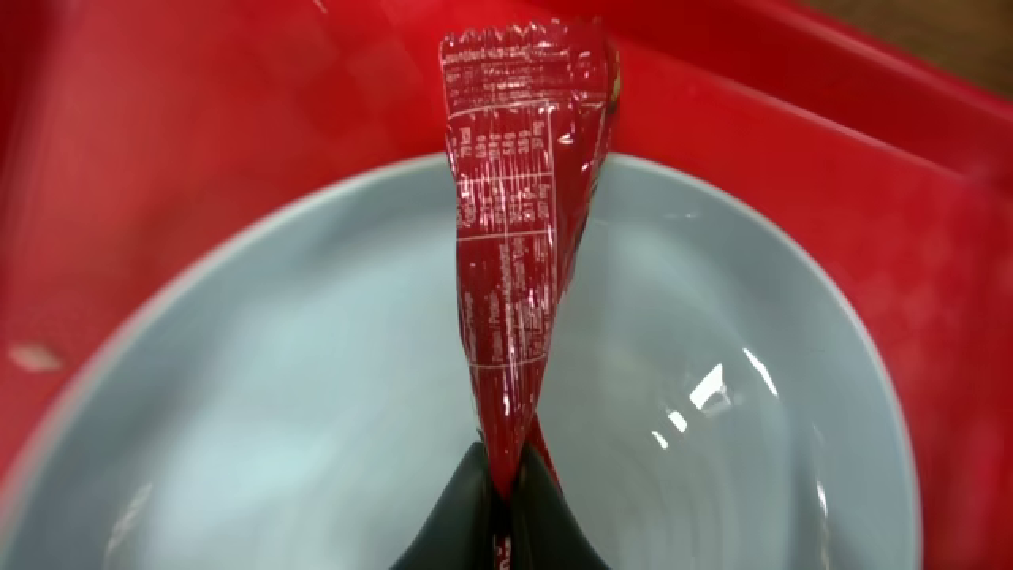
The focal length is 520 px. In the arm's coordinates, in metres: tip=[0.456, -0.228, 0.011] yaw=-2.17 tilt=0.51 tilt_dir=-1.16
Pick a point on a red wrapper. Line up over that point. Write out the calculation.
Red wrapper: at (529, 119)
Where the gripper would land: (480, 439)
Offset right in the image ≈ 0.006 m
Offset up in the image ≈ 0.066 m
Image right, in the arm's axes = (cos(yaw), sin(yaw)) = (cos(-2.17), sin(-2.17)) = (-0.564, -0.826)
Image up, in the arm's axes = (-sin(yaw), cos(yaw)) = (0.826, -0.564)
Move = offset right × image right + offset up × image up = 0.006 × (-0.564, -0.826) + 0.066 × (0.826, -0.564) = (0.051, -0.042) m
New position = tip + move = (0.456, -0.228) + (0.051, -0.042) = (0.507, -0.270) m
Distance to move = √(0.051² + (-0.042)²) = 0.066 m
Lined up to begin with (within 0.02 m)? 0.066 ≥ 0.02, so no
